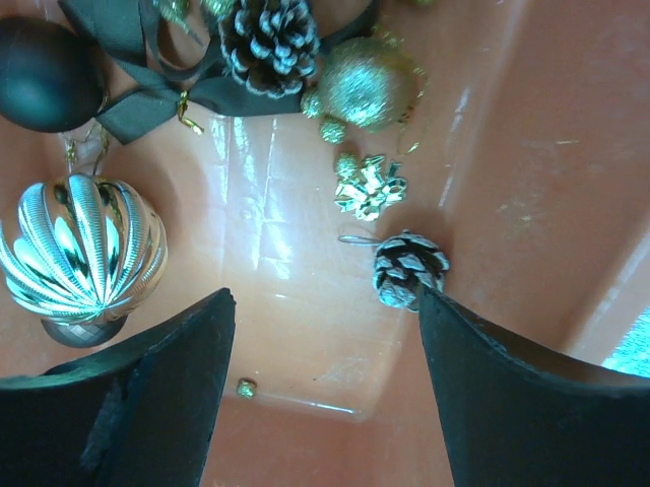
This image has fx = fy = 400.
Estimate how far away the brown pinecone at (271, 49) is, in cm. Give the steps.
Physical size: about 3.9 cm
Opposite edges: (221, 49), (317, 49)
Size in pixels = 317 - 221 = 96 px
Depth = focal length * physical size / size in pixels = 400 * 3.9 / 96 = 16.2 cm
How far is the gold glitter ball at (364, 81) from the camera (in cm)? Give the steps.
Physical size: about 4.0 cm
Opposite edges: (324, 66), (415, 100)
Size in pixels = sqrt((415 - 324)^2 + (100 - 66)^2) = 97 px
Depth = focal length * physical size / size in pixels = 400 * 4.0 / 97 = 16.5 cm
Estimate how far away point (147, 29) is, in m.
0.171
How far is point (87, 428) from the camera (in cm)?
6.0
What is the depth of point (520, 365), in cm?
7.6
